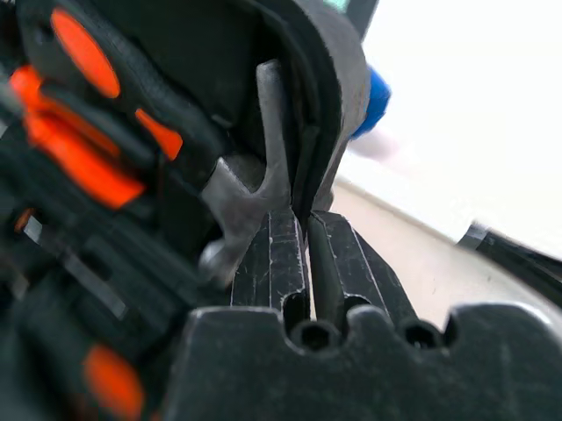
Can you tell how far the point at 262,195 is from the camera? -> 117 millimetres
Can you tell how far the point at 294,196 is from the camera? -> 111 millimetres
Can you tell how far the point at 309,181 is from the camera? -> 105 millimetres
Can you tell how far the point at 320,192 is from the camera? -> 109 millimetres
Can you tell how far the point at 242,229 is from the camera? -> 133 millimetres
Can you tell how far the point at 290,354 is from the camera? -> 55 millimetres
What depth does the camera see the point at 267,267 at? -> 72 millimetres
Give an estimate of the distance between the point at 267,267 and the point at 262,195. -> 48 millimetres
